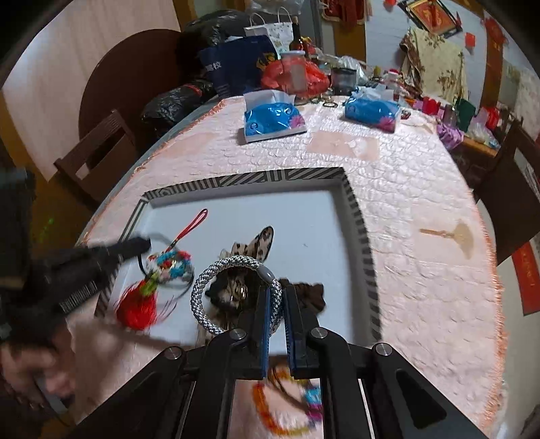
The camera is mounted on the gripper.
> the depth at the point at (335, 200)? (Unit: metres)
around 0.275 metres
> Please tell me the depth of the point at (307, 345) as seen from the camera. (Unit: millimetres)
around 75 millimetres
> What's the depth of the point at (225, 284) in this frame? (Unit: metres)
around 0.179 metres
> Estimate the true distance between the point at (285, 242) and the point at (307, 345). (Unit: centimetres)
around 17.9 centimetres
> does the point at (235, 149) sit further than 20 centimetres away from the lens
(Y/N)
Y
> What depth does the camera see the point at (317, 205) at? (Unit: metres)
around 0.275 metres
